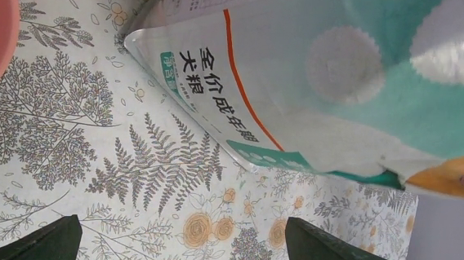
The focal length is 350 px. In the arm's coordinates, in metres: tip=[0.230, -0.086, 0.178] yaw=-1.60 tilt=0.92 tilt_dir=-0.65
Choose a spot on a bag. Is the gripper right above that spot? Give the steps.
Bag: pixel (354, 79)
Spot straight below the gripper: (54, 173)
Error right in the image ≈ 0.098 m
Error up in the image ≈ 0.065 m
Image right, in the arm's axes = (cos(yaw), sin(yaw)) = (cos(-1.60), sin(-1.60)) = (-0.029, -1.000)
Image up, in the arm's axes = (-sin(yaw), cos(yaw)) = (1.000, -0.029)
Move = error right × image right + error up × image up = 0.098 × (-0.029, -1.000) + 0.065 × (1.000, -0.029) = (0.062, -0.100) m
Target = tip + move = (0.230, -0.086) + (0.062, -0.100) = (0.292, -0.186) m
Length of the move = √(0.062² + (-0.100)²) = 0.118 m
Lined up (within 0.02 m)? 0.118 ≥ 0.02, so no
